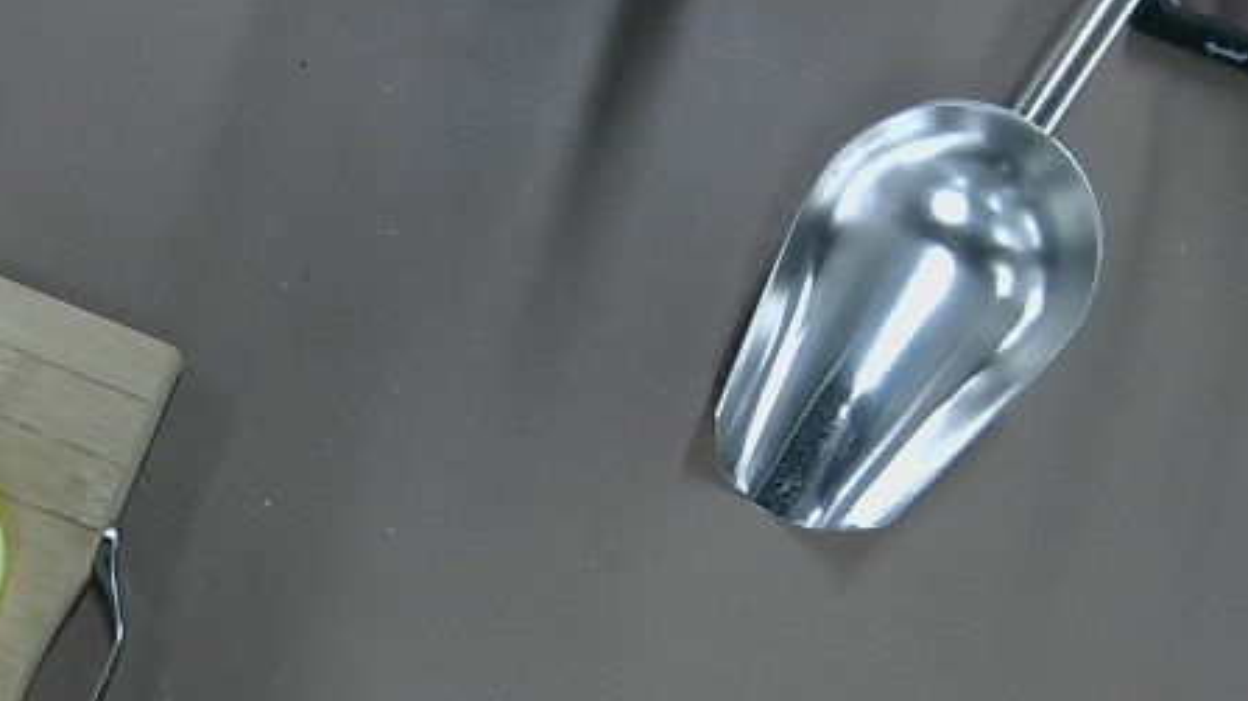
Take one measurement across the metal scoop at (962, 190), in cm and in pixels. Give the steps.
Actual size ≈ 9.0 cm
Edge pixels: (890, 118), (1084, 312)
Size in the image = √((1084 - 890)² + (312 - 118)²) = 274 px
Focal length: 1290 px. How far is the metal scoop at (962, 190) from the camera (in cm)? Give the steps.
Distance from the camera = focal length · actual size / size in the image = 1290 · 9.0 / 274 = 42.4 cm
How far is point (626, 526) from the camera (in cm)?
44.4
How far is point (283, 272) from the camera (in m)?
0.45
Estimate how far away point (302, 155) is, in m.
0.45
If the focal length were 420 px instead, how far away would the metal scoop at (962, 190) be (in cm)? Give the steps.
Distance from the camera = focal length · actual size / size in the image = 420 · 9.0 / 274 = 13.8 cm
